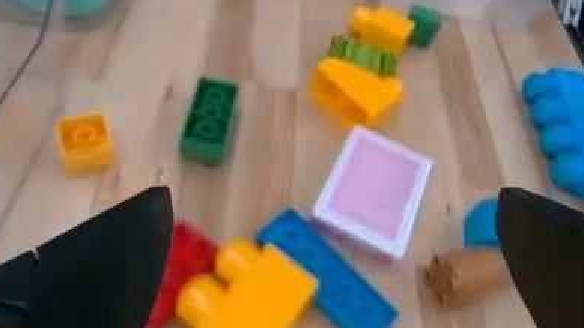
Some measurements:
Find the distance between the pink card near (372, 188) and the surface at (92, 172).
[a] 13.4 cm [b] 19.3 cm
b
From this vantage point, how far off is the surface at (279, 3)?
[a] 67.9 cm [b] 96.5 cm [c] 47.8 cm [d] 33.6 cm
c
Which is farther away in this picture, the pink card near (372, 188) or the surface at (485, 30)?
[a] the surface at (485, 30) [b] the pink card near (372, 188)
a
I need to know which of the surface at (92, 172) and the surface at (30, 291) is farther from the camera.
[a] the surface at (92, 172) [b] the surface at (30, 291)
a
Could you tell me how far apart the surface at (279, 3) and the surface at (361, 140) really are?
[a] 18.9 cm [b] 34.3 cm
a
how far the surface at (446, 175) from the surface at (30, 291)
[a] 61.8 cm [b] 36.7 cm [c] 12.9 cm [d] 21.7 cm
b
the depth at the surface at (512, 62)?
[a] 49.8 cm [b] 98.0 cm
a
How far into the scene is the surface at (361, 140), counting from the camera?
[a] 37.2 cm [b] 17.8 cm
a
